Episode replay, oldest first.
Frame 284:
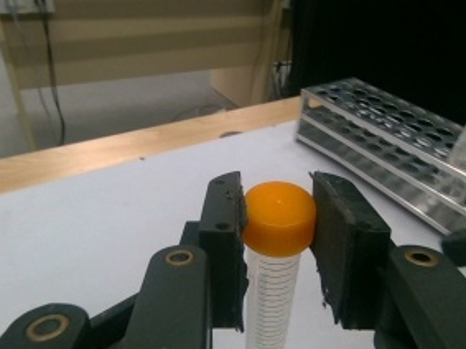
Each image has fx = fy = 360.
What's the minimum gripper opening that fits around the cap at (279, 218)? approx. 0.018 m
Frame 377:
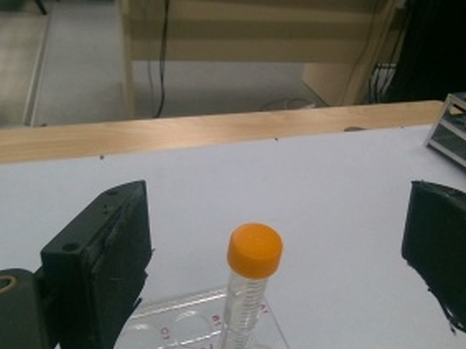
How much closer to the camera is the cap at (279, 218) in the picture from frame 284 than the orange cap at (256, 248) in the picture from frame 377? 0.046 m
